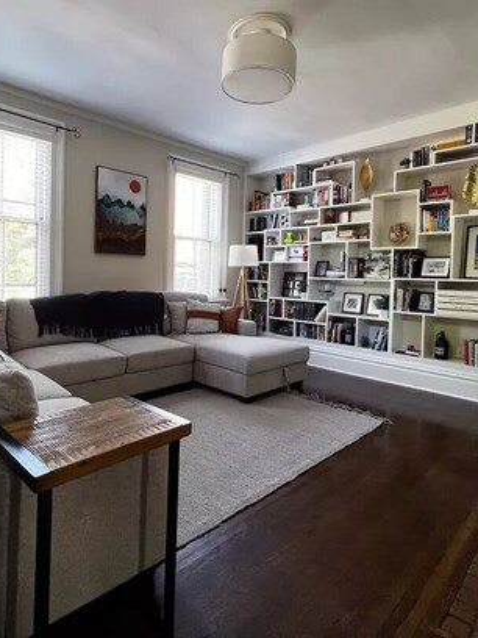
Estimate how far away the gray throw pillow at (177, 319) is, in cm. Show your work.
Endpoints: (176, 301), (177, 334)
Physical size ≈ 34.4 cm
Size in pixels = sqrt((177 - 176)^2 + (334 - 301)^2) = 33 px
Focal length ≈ 400 px
Distance from the camera = focal length * physical size / size in pixels = 400 * 34.4 / 33 = 417.0 cm
